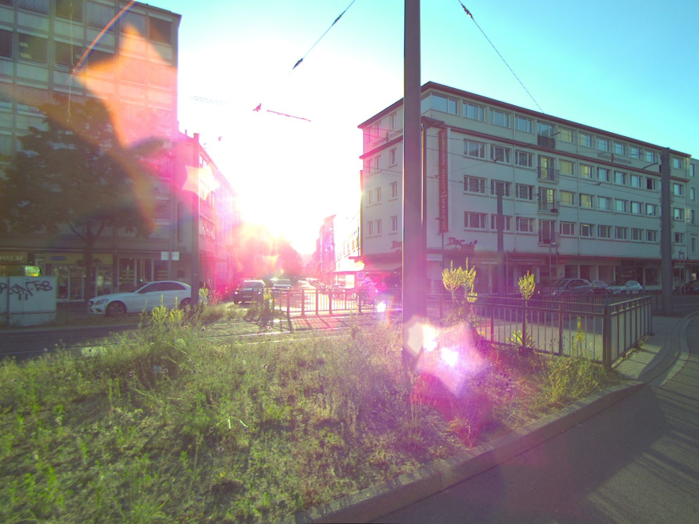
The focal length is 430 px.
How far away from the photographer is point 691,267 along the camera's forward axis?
56.6 m

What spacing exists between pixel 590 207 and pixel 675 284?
1186cm

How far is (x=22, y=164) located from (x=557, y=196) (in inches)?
1622

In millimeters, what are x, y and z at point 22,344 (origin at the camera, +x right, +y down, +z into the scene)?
(-6603, 1594, 8736)

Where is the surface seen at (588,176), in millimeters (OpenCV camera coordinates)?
(23843, -8186, 42747)

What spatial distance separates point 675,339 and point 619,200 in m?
43.5

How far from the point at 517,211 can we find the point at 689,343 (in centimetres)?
3059

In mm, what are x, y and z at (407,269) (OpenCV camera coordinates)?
(770, 92, 5681)

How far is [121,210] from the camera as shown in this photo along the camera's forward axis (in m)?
22.8

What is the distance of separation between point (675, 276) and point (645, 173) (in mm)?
11845

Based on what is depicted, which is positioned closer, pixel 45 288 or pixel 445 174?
pixel 45 288

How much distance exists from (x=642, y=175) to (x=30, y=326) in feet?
185

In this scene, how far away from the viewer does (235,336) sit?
335 inches

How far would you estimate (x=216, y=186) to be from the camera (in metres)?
46.8

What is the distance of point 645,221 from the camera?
157 ft

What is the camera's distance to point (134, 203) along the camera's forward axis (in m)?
22.9

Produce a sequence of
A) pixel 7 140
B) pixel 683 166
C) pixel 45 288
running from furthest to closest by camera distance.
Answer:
pixel 683 166
pixel 7 140
pixel 45 288

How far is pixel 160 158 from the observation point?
3035 centimetres

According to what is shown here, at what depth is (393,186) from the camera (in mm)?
37300

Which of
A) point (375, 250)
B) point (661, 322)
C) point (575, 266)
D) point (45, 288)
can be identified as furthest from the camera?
point (575, 266)

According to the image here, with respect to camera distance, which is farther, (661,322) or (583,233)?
(583,233)

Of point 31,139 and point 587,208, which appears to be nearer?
point 31,139

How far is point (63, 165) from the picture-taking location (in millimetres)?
21979
